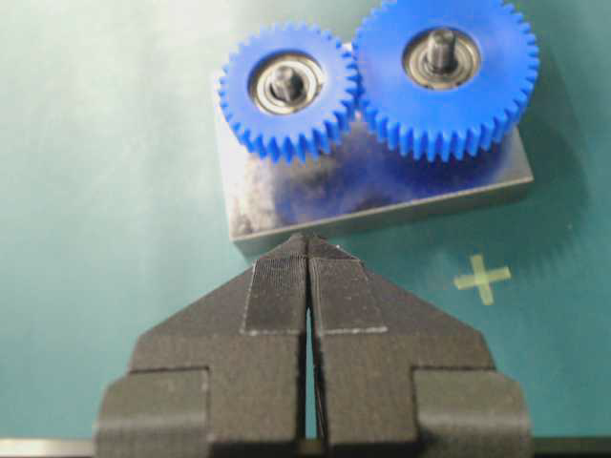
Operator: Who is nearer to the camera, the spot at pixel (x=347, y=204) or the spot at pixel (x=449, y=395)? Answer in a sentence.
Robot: Of the spot at pixel (x=449, y=395) and the spot at pixel (x=347, y=204), the one nearer the lens is the spot at pixel (x=449, y=395).
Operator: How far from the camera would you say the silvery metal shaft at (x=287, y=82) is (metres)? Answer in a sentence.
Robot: The distance from the camera to the silvery metal shaft at (x=287, y=82) comes out to 0.265 metres.
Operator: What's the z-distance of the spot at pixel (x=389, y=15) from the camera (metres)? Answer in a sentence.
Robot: From where the picture was taken, the spot at pixel (x=389, y=15) is about 0.283 metres away.
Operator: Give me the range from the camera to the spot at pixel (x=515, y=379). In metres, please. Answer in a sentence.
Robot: The range from the camera to the spot at pixel (x=515, y=379) is 0.282 metres.
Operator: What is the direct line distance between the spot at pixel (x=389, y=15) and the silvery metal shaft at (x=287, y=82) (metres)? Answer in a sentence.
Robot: In the real scene, the spot at pixel (x=389, y=15) and the silvery metal shaft at (x=287, y=82) are separated by 0.060 metres, point to point.
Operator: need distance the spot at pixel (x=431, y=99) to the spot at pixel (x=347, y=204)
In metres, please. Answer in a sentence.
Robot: Going straight from the spot at pixel (x=431, y=99) to the spot at pixel (x=347, y=204) covers 0.064 metres.
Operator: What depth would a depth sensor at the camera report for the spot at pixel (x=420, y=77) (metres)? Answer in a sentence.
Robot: The depth at the spot at pixel (x=420, y=77) is 0.273 metres.
